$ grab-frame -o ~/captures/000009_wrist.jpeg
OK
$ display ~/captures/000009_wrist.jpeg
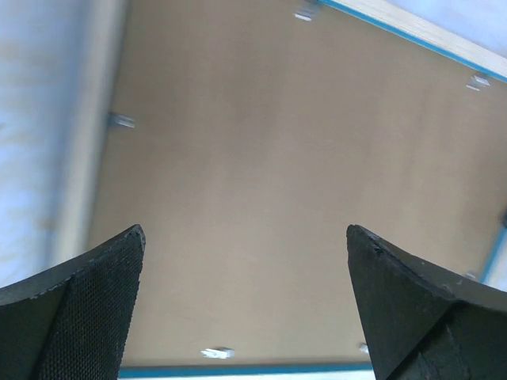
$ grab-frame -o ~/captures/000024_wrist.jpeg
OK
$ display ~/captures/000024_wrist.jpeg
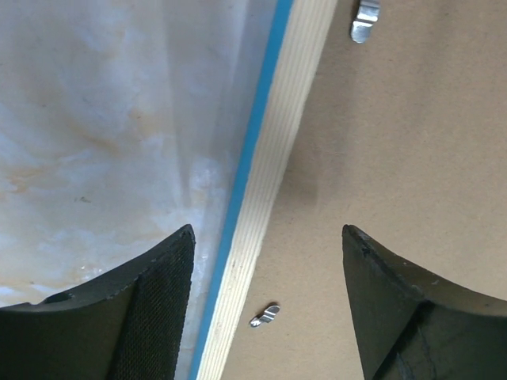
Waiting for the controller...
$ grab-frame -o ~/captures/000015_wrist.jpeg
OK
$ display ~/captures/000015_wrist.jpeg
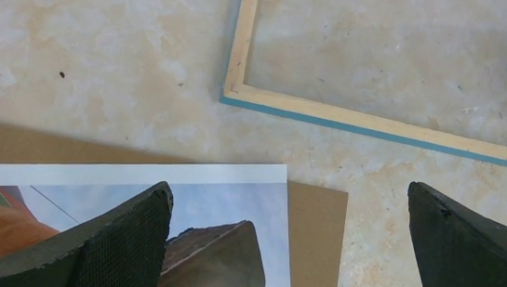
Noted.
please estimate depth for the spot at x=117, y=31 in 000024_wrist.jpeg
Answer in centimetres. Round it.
12 centimetres.
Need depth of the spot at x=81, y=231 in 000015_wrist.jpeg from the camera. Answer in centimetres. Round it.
10 centimetres.
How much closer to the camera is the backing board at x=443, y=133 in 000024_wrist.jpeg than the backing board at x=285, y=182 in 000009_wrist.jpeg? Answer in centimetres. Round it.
12 centimetres.
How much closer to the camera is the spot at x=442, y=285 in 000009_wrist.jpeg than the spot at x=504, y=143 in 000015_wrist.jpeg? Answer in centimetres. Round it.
32 centimetres.
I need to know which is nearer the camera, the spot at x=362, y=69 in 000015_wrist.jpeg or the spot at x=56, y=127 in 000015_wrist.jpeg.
The spot at x=56, y=127 in 000015_wrist.jpeg.
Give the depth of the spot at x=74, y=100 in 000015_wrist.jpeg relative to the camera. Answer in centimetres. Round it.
34 centimetres.
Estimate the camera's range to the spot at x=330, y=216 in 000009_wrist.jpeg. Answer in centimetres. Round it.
30 centimetres.
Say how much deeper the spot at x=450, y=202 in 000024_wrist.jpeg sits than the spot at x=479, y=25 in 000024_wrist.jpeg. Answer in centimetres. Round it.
5 centimetres.
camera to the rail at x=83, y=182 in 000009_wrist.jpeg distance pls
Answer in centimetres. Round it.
23 centimetres.
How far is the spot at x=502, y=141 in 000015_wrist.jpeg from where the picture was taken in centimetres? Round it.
41 centimetres.
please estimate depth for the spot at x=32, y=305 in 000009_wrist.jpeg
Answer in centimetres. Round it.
7 centimetres.
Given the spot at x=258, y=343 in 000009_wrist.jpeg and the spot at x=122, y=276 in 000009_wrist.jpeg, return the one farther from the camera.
The spot at x=258, y=343 in 000009_wrist.jpeg.
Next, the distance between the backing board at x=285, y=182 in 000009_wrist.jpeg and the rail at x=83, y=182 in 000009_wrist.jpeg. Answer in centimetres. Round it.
15 centimetres.
